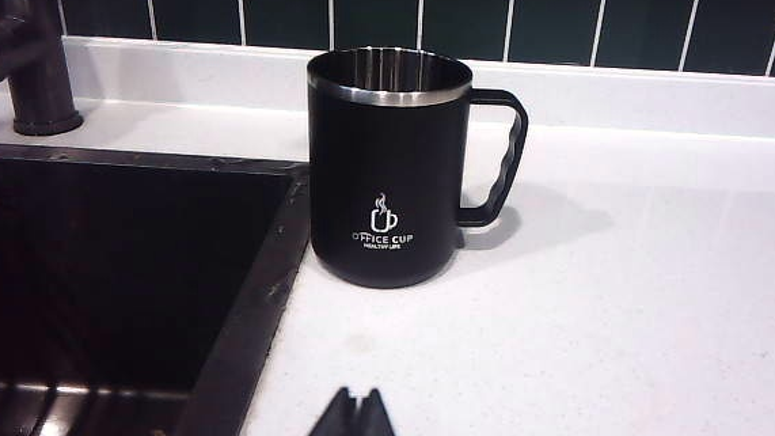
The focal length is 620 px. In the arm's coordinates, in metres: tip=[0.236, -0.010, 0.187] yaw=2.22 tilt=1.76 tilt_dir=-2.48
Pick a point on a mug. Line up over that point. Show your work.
Mug: at (386, 170)
Going straight down, the gripper lands: below the image
Gap right in the image ≈ -0.010 m
Gap up in the image ≈ 0.195 m
Image right, in the arm's axes = (cos(yaw), sin(yaw)) = (cos(2.22), sin(2.22)) = (-0.605, 0.797)
Image up, in the arm's axes = (-sin(yaw), cos(yaw)) = (-0.797, -0.605)
Move = gap right × image right + gap up × image up = -0.010 × (-0.605, 0.797) + 0.195 × (-0.797, -0.605) = (-0.149, -0.126) m
New position = tip + move = (0.236, -0.010) + (-0.149, -0.126) = (0.087, -0.136) m
Distance to move = √((-0.149)² + (-0.126)²) = 0.195 m
Already lined up (within 0.02 m)? 0.195 ≥ 0.02, so no
